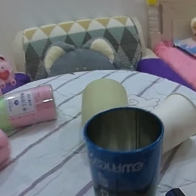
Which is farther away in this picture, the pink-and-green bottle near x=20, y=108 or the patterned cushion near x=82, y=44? The patterned cushion
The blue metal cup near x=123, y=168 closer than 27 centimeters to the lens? Yes
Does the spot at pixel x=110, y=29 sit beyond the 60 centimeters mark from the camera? Yes
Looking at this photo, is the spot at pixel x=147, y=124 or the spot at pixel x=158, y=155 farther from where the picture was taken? The spot at pixel x=147, y=124
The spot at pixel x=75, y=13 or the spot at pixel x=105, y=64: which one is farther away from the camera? The spot at pixel x=75, y=13
